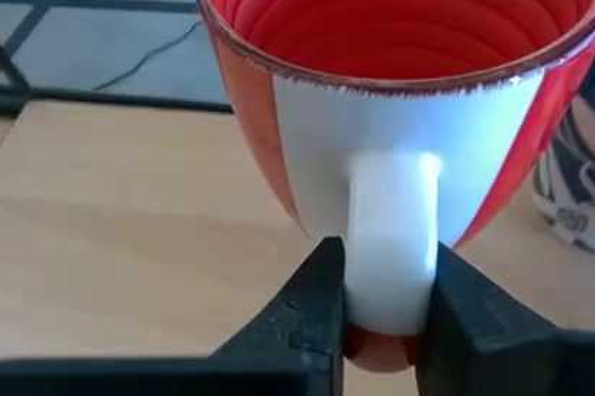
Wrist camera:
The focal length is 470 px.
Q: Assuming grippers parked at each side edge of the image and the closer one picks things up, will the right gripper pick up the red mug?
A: Yes
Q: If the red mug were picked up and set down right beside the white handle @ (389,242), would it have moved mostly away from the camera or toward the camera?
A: Toward the camera
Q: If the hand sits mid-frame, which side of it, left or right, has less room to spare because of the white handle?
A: Right
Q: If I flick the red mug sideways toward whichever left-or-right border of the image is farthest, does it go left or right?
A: Left
